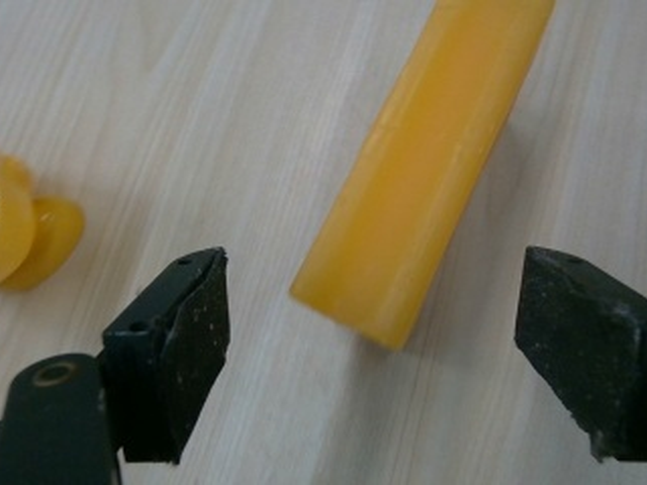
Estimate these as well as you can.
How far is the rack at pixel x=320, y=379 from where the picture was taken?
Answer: I can't tell, because I don't see any rack.
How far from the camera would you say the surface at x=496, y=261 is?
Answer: 16.4 centimeters from the camera.
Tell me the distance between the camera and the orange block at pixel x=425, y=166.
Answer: That's 11.9 centimeters.
